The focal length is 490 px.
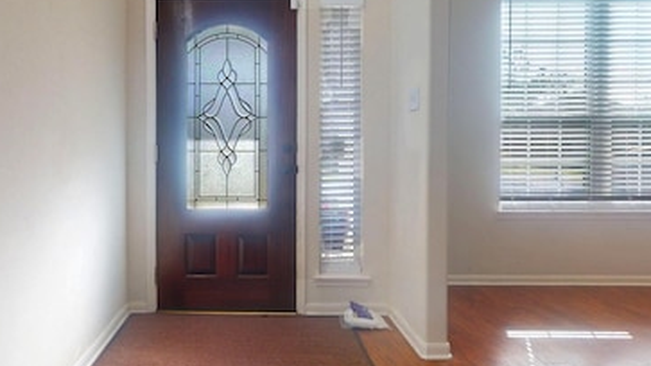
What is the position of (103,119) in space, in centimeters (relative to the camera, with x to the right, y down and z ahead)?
(-129, -37, 266)

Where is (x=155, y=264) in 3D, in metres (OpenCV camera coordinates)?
(-1.18, 0.56, 3.27)

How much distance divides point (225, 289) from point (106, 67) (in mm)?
1657

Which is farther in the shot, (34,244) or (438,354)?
(438,354)

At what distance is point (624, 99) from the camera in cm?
440

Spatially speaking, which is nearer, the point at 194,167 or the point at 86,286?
the point at 86,286

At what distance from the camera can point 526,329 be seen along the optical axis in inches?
131

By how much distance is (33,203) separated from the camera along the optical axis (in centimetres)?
179

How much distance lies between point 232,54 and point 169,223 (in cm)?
124

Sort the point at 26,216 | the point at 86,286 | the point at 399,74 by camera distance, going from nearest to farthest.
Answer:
the point at 26,216 → the point at 86,286 → the point at 399,74

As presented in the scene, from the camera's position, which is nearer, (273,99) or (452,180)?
(273,99)

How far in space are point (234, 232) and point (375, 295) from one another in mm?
1049

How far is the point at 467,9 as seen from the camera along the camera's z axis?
4.10m

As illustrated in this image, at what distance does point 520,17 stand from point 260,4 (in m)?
2.25

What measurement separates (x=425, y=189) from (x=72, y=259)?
1861mm

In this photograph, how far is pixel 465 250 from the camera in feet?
14.0

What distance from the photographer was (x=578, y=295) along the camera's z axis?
4.12 metres

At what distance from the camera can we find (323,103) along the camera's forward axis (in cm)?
334

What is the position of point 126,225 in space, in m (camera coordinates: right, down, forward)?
(-1.36, 0.29, 3.18)

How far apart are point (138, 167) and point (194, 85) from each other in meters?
0.68

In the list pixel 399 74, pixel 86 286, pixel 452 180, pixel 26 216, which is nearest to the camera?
pixel 26 216

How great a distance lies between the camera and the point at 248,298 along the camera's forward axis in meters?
3.35

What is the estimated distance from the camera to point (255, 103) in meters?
3.28
